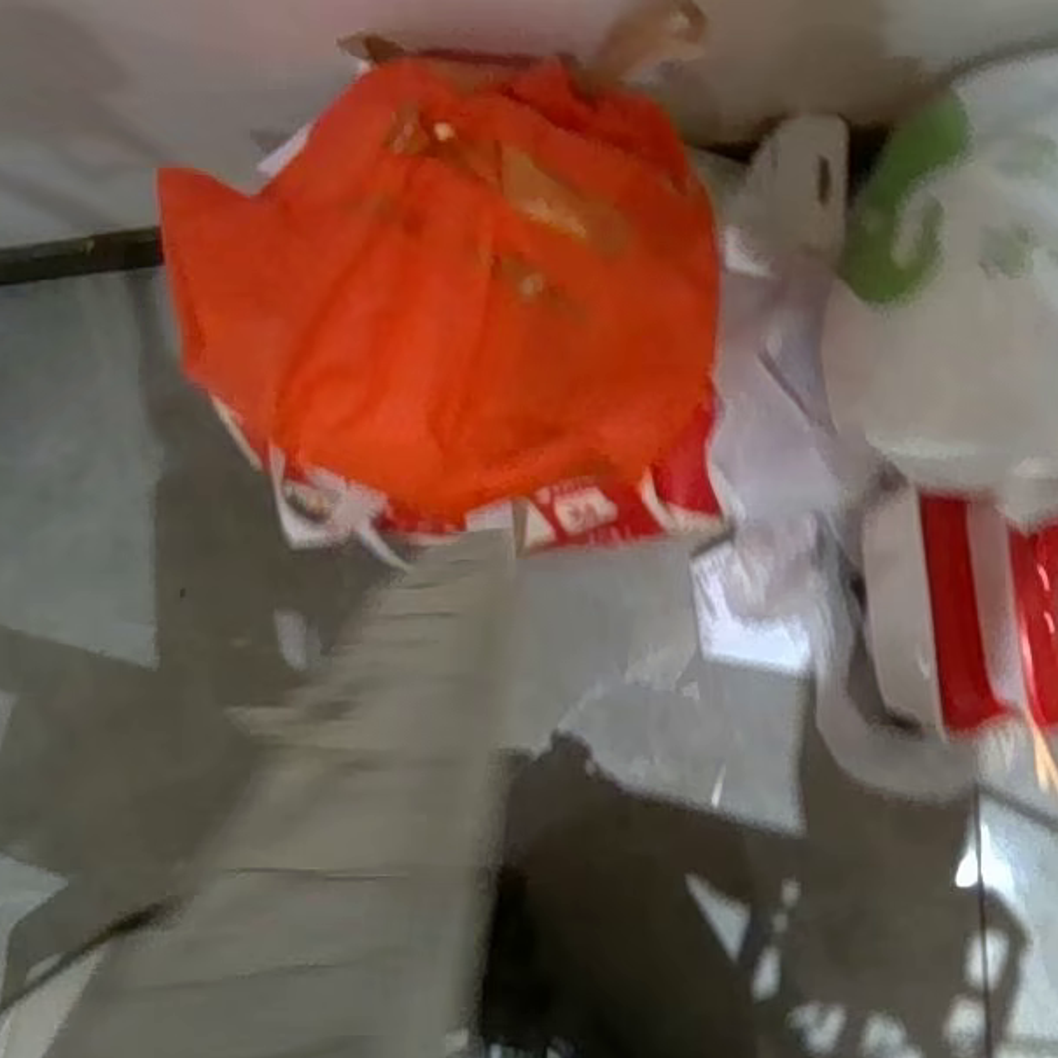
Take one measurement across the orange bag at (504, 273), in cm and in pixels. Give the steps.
True size ≈ 23.9 cm
Opposite edges: (183, 334), (713, 234)
Apparent size = sqrt((713 - 183)^2 + (334 - 234)^2) = 539 px
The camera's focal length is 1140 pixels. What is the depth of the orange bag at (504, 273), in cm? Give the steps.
Depth = focal length * true size / apparent size = 1140 * 23.9 / 539 = 50.5 cm
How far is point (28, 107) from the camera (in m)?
0.581
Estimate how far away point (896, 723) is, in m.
0.750
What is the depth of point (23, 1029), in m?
0.611
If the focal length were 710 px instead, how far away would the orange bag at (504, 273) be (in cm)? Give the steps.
Depth = focal length * true size / apparent size = 710 * 23.9 / 539 = 31.5 cm
